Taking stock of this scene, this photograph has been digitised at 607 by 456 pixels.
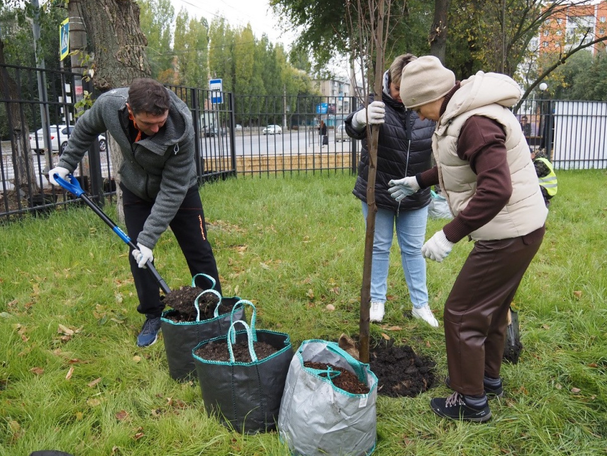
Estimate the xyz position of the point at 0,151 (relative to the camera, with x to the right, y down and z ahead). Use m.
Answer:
(-3.61, -0.91, 5.86)

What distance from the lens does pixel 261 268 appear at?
463 cm

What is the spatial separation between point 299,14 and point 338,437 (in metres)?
12.2

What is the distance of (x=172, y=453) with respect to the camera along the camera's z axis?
7.34ft

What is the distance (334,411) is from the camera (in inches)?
80.6

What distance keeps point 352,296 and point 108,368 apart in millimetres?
1913

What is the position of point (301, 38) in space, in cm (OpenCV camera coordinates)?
(-5, -520, 1337)

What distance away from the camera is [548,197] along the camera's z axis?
6.06m

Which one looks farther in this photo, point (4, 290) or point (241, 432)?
point (4, 290)

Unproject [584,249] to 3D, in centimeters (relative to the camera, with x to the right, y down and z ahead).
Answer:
(289, 22, 502)

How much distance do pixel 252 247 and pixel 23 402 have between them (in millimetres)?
2904

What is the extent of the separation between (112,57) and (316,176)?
5.63 m

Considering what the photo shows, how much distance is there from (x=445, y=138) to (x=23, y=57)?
1089 centimetres

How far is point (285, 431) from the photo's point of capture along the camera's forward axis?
2.23 meters

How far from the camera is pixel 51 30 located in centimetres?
904

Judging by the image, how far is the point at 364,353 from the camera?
2.75m

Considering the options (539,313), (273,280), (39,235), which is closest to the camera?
(539,313)

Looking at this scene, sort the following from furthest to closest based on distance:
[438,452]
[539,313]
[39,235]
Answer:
[39,235], [539,313], [438,452]

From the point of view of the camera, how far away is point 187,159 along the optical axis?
3.03 metres

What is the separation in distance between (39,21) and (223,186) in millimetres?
3962

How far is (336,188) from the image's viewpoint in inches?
332

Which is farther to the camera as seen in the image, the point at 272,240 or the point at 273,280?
the point at 272,240

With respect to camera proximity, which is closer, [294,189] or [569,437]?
[569,437]
